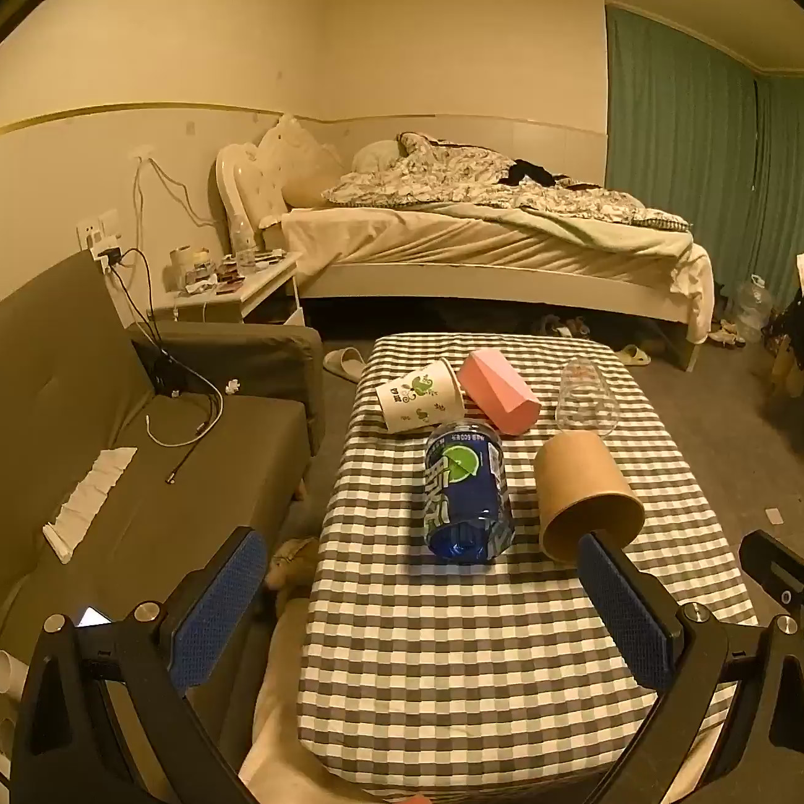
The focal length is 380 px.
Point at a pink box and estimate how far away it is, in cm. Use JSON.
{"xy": [487, 375], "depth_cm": 40.6}
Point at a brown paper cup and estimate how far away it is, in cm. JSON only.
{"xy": [583, 492], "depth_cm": 24.2}
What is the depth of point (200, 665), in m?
0.064
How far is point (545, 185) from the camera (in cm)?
160.3
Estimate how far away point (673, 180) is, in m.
2.054
